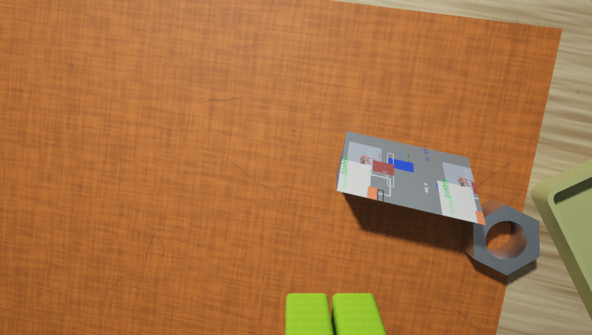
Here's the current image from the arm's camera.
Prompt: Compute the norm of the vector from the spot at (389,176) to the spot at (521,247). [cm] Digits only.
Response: 8.0

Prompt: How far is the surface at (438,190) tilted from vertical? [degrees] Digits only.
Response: 33

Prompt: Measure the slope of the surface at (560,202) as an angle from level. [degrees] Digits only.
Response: 0

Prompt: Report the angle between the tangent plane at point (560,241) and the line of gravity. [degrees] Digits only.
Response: 0

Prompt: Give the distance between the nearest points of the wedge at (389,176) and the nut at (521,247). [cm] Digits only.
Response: 0.7

